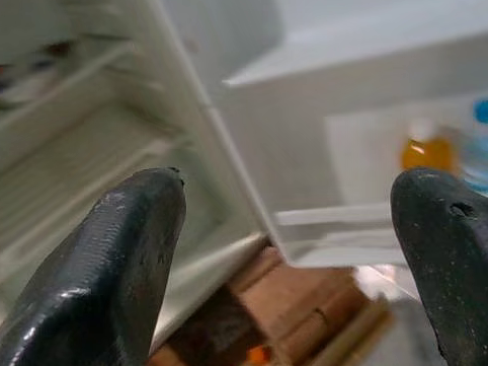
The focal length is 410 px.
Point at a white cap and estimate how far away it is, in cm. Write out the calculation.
Location: (422, 129)
Edge pixels: (408, 129), (437, 129)
Apparent size = 437 − 408 = 29 px
Physical size ≈ 3.4 cm
Depth = focal length × physical size ÷ apparent size = 410 × 3.4 ÷ 29 = 48.1 cm
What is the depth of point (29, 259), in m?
0.59
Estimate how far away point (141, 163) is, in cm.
67.1
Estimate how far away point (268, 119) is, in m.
0.53
